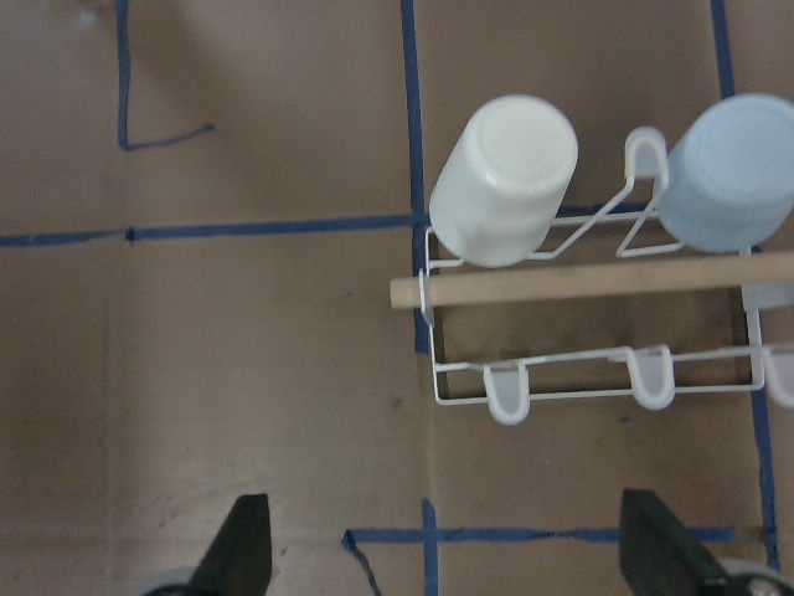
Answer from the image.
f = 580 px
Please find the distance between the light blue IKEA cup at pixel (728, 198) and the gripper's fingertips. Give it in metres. 0.215 metres, roughly.
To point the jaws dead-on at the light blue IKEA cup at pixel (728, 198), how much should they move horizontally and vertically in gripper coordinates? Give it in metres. Move 0.146 metres right and 0.092 metres up.
